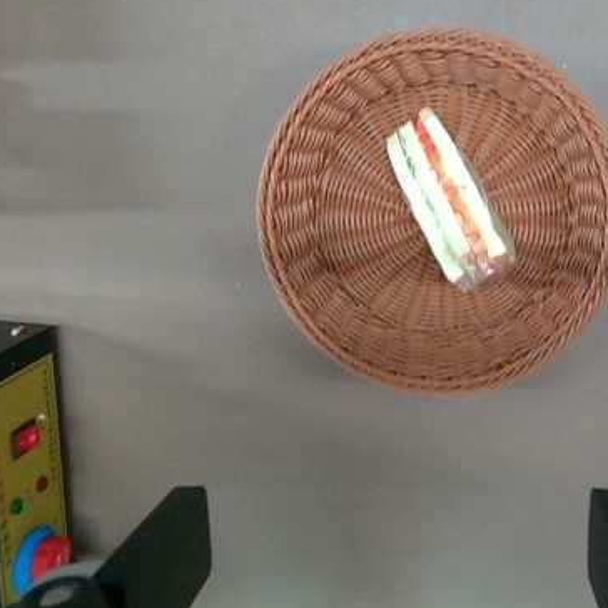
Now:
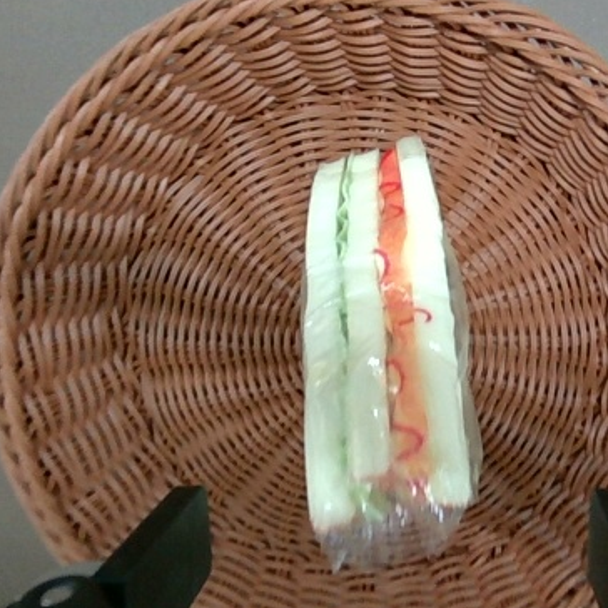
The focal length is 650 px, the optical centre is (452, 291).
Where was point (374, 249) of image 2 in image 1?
[429, 168]
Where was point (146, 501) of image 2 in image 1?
[368, 333]
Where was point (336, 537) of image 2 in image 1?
[461, 281]
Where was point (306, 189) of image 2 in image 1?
[383, 153]
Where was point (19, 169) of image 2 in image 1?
[259, 197]
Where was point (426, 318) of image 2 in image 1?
[463, 188]
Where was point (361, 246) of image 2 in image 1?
[423, 168]
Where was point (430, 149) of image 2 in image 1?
[435, 109]
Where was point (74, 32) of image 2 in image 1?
[239, 122]
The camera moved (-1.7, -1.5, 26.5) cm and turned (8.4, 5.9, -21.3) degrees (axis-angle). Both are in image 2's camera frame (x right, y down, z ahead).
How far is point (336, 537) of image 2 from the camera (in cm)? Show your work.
Match in image 1: (461, 281)
Lens distortion: small
With the camera's turn undone = (461, 281) rotated by (-8.4, -5.9, 21.3) degrees = (380, 366)
Parallax in y = 366 − 537 = -171 px
Pixels from centre = 366 − 291 = 75 px
Depth = (focal length × move down − pixels from centre × move ahead) / parallax = (650 × (-1.5) − 75 × 26.5) / (-171) = (-975 − 1987.5) / (-171) = -2962.5 / (-171) = 17.3 cm
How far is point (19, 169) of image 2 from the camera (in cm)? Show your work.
Match in image 1: (259, 197)
Lens distortion: small
With the camera's turn undone = (259, 197) rotated by (-8.4, -5.9, 21.3) degrees = (221, 212)
Parallax in x = 221 − 19 = 202 px
Pixels from centre = 221 − 452 = -231 px
Depth = (focal length × move right − pixels from centre × move ahead) / parallax = (650 × (-1.7) − (-231) × 26.5) / 202 = (-1105 − (-6121.5)) / 202 = 5016.5 / 202 = 24.8 cm
